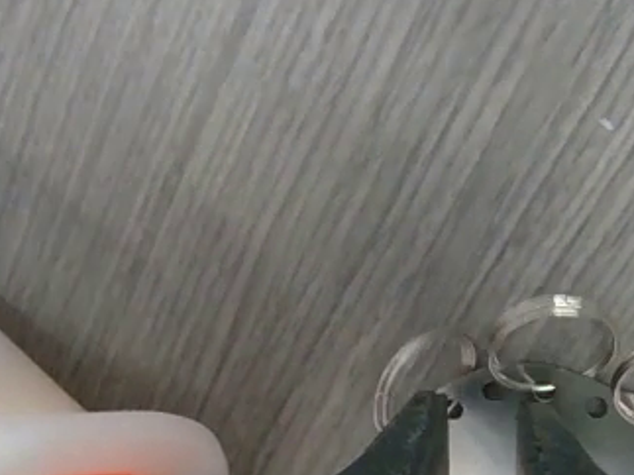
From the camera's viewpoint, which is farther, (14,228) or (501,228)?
(14,228)

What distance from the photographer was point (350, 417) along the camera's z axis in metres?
0.168

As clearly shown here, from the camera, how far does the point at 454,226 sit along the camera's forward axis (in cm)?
15.2

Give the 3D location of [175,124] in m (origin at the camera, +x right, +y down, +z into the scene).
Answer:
(-0.026, -0.021, 0.175)

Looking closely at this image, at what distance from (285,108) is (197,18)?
0.024 m

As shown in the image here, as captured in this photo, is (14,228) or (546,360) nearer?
(546,360)

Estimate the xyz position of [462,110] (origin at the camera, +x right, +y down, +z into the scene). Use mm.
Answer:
(25, -22, 148)

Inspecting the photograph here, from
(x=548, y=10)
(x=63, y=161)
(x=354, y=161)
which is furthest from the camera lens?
(x=63, y=161)

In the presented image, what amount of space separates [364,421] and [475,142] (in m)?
0.059

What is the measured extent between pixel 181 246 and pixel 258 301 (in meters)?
0.020

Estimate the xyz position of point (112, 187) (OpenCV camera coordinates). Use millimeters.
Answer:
(-40, -10, 184)

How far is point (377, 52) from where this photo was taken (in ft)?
0.503

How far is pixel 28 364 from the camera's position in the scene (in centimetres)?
17.7

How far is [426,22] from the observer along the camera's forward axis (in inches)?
5.83

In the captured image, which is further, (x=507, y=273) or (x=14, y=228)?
(x=14, y=228)

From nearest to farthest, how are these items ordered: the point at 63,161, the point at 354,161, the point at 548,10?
the point at 548,10, the point at 354,161, the point at 63,161

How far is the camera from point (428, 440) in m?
0.115

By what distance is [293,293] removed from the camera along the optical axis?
16.9cm

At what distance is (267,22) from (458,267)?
0.056m

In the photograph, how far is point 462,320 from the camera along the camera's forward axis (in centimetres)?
15.3

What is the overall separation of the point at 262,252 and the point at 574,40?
72 millimetres

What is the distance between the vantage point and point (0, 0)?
18.9 cm

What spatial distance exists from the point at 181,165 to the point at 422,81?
53 mm
